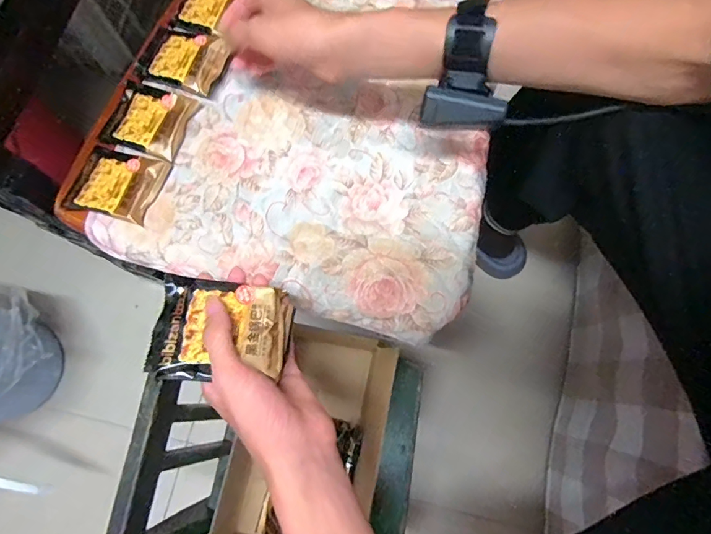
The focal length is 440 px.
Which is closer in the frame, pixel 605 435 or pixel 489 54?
pixel 489 54

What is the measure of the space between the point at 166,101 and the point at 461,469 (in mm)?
751

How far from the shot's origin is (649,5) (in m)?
0.298

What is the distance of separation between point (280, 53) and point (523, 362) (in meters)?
0.717

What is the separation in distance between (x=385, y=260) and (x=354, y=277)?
0.118 ft

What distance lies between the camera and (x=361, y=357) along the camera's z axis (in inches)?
25.32

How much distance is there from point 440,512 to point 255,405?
632 mm

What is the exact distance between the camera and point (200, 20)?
515 mm

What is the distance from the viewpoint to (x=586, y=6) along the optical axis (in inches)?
12.14

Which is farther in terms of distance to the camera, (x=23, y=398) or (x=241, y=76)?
(x=23, y=398)

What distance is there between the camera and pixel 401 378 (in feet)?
2.126

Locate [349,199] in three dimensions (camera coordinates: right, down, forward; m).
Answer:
(-0.007, -0.071, 0.464)

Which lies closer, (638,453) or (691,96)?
(691,96)

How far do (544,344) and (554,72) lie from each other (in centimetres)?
64.5

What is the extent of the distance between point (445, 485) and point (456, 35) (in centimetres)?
73.2

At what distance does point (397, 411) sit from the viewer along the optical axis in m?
0.634

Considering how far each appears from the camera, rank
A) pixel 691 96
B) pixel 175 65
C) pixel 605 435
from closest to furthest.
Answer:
pixel 691 96
pixel 175 65
pixel 605 435

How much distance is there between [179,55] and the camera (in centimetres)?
49.2

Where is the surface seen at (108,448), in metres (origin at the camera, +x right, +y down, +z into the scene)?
(-0.467, 0.342, 0.831)

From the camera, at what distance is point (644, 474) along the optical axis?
0.515 meters

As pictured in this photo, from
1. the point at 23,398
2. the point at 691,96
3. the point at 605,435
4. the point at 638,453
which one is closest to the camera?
the point at 691,96

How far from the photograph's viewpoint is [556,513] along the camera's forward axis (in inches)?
27.17

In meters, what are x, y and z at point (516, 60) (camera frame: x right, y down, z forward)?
(0.125, -0.160, 0.341)
